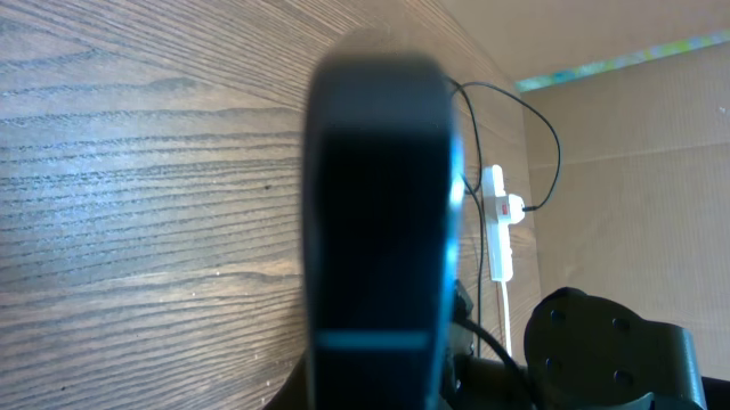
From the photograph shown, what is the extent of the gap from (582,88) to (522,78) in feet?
0.500

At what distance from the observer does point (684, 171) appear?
81.3 cm

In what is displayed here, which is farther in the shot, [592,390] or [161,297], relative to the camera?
[161,297]

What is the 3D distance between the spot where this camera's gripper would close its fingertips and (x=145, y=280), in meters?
0.159

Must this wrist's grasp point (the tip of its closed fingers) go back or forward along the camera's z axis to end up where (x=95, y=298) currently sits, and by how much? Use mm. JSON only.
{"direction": "forward", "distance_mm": 85}

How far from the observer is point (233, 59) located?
26.0cm

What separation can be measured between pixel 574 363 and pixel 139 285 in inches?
8.86

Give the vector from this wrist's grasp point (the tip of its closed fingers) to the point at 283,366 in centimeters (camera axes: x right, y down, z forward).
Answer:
(-5.9, 8.3, 17.3)

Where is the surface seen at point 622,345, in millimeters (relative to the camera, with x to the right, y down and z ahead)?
(122, 67, 175)

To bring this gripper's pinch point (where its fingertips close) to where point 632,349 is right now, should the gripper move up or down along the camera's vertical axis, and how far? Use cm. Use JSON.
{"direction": "down", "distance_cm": 3.4}

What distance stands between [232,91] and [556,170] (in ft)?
3.043

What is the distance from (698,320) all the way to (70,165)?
1099mm

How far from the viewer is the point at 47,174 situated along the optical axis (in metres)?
0.170

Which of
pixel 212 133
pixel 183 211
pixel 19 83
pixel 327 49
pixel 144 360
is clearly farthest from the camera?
pixel 327 49

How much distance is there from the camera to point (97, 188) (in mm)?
186

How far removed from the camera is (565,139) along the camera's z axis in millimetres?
959

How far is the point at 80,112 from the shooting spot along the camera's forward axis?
0.600 feet

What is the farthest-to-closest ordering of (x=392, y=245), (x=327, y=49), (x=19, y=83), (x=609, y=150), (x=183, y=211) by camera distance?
1. (x=609, y=150)
2. (x=327, y=49)
3. (x=183, y=211)
4. (x=19, y=83)
5. (x=392, y=245)

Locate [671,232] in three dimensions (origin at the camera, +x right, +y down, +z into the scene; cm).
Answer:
(68.7, 6.1, 82.5)

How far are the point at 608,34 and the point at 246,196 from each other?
0.837 m

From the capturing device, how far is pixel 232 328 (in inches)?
9.42

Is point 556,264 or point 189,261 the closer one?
point 189,261

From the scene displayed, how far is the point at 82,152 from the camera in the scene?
182 mm

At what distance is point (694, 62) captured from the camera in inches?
31.69

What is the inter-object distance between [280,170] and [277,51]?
0.317 feet

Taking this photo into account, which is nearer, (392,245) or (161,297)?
(392,245)

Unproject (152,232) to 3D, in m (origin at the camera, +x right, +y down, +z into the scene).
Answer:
(-0.119, 0.015, 0.205)
